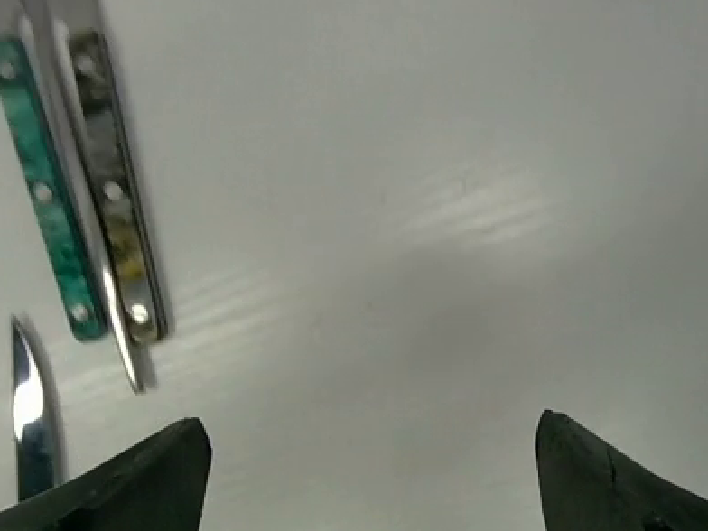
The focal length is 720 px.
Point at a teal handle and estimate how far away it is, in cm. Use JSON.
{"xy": [46, 185], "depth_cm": 26.2}
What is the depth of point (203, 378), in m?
0.27
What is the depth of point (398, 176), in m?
0.26
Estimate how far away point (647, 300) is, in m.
0.26
